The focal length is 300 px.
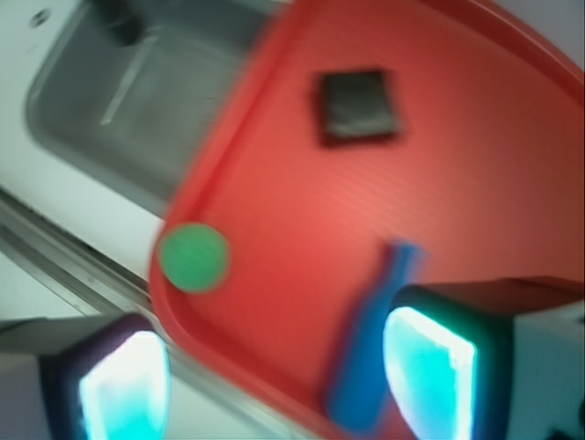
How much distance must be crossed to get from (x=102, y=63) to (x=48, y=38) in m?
0.069

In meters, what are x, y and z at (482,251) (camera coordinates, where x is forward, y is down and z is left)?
(0.201, 0.019, -0.141)

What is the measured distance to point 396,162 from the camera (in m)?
0.211

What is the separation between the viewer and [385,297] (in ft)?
0.671

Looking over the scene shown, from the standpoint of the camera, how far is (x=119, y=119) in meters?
0.243

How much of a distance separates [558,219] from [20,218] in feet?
1.389

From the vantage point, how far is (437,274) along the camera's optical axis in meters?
0.201

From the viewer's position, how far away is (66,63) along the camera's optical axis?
251mm

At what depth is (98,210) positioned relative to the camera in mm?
234

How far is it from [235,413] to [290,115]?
0.720 ft

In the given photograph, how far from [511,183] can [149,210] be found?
0.873ft

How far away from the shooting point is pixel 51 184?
241mm

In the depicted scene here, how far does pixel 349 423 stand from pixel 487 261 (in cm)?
14.1

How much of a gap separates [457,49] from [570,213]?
14.5cm

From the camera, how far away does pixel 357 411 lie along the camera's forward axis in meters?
0.182

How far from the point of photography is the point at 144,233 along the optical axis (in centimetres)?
22.9

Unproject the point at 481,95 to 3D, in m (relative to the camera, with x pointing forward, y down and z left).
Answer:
(0.208, -0.093, -0.147)

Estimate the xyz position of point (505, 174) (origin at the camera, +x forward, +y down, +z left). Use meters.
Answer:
(0.203, -0.035, -0.161)
